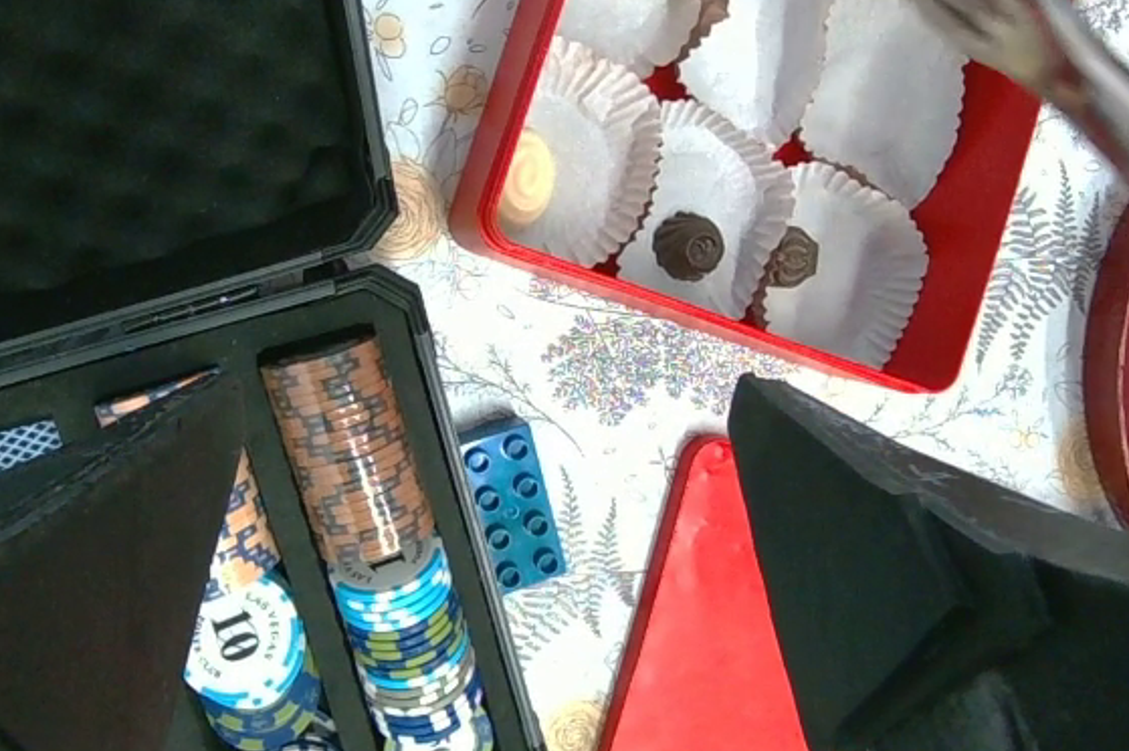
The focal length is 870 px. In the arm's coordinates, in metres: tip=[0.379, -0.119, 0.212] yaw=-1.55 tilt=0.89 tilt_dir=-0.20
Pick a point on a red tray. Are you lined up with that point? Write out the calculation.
Red tray: pixel (984, 231)
Where the gripper would land, going straight down: (384, 341)
Gap right in the image ≈ 0.239 m
Gap up in the image ≈ 0.039 m
Image right, in the arm's axes = (cos(yaw), sin(yaw)) = (cos(-1.55), sin(-1.55)) = (0.021, -1.000)
Image up, in the arm's axes = (-sin(yaw), cos(yaw)) = (1.000, 0.021)
Move = gap right × image right + gap up × image up = 0.239 × (0.021, -1.000) + 0.039 × (1.000, 0.021) = (0.044, -0.238) m
New position = tip + move = (0.379, -0.119) + (0.044, -0.238) = (0.423, -0.357) m
Length of the move = √(0.044² + (-0.238)²) = 0.242 m
Lined up (within 0.02 m)? 0.242 ≥ 0.02, so no
